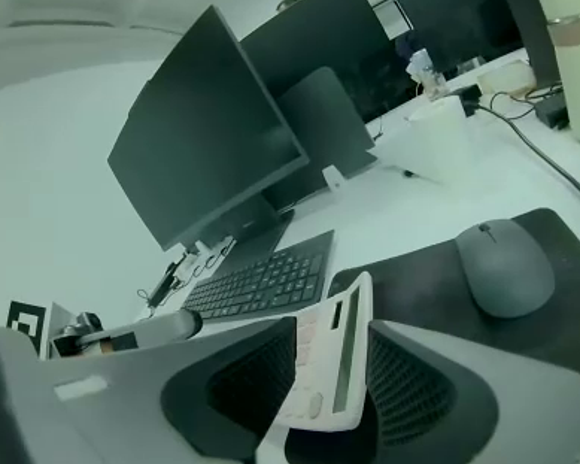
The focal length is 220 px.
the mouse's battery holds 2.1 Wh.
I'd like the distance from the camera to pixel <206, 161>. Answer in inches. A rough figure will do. 16
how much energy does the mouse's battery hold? the mouse's battery holds 2.1 Wh.
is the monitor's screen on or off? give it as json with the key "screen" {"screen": "off"}
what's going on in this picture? a robot gripper is holding a light-coloured calculator over a white desk with a monitor, a keyboard and a mouse on a dark mat.
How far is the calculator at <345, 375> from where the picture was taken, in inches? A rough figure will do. 6
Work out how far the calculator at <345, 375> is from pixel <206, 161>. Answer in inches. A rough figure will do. 16
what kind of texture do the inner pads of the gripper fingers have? they have a dark, grid-like ridged texture.
